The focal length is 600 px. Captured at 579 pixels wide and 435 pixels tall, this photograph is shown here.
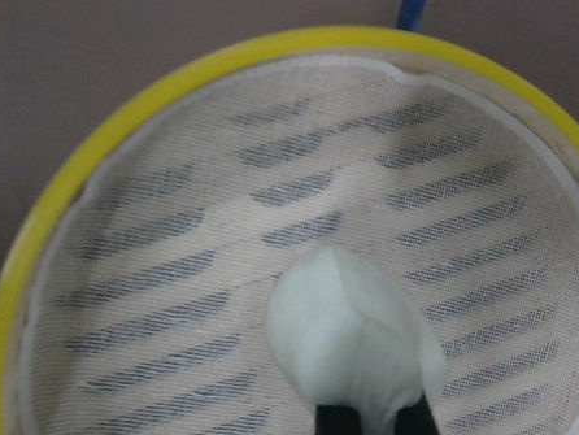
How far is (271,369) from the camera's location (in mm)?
227

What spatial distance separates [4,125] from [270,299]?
0.382 ft

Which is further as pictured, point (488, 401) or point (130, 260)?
point (488, 401)

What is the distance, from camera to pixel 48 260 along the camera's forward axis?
0.651 feet

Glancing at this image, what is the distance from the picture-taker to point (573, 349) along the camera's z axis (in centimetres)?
23.8

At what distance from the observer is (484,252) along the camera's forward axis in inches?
9.46

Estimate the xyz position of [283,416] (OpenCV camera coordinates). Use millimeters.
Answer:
(-2, 74, 227)

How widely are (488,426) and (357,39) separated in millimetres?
159

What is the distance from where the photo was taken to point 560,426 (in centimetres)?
23.4

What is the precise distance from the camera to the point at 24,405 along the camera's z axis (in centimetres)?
19.9

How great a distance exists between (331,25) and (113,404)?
166 millimetres

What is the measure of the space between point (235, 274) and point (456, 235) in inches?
3.51

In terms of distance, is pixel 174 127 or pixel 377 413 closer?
pixel 377 413

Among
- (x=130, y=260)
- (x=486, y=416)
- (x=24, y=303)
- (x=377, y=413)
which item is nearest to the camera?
(x=377, y=413)

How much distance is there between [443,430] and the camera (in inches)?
8.00

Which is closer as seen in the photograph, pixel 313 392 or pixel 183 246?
pixel 313 392

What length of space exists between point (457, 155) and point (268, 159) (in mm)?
75

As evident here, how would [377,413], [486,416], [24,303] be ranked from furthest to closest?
1. [486,416]
2. [24,303]
3. [377,413]

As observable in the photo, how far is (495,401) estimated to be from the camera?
24.0 centimetres

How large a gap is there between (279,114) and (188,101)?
0.034m

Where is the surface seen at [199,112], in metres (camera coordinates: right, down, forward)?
(-0.031, -0.036, 0.210)

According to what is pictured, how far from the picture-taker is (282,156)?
0.738ft

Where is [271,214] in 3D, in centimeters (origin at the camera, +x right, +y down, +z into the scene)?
(-0.7, -0.1, 22.7)
